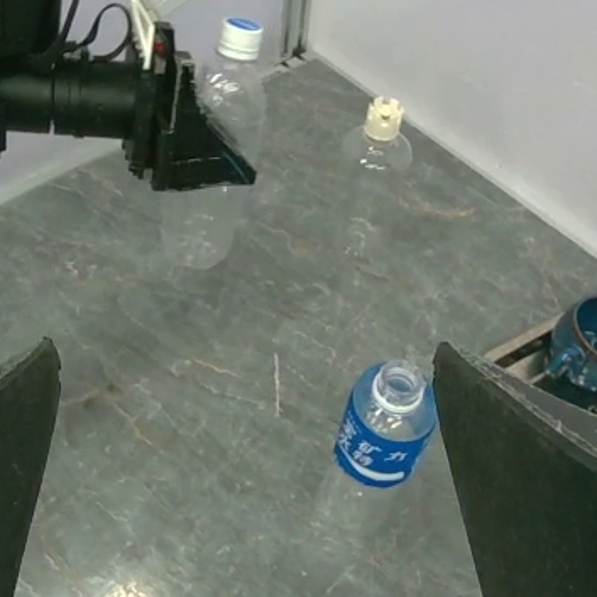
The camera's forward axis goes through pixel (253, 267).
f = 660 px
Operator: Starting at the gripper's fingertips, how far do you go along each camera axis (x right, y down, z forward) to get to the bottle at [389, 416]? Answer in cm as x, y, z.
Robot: (8.8, 7.4, 27.0)
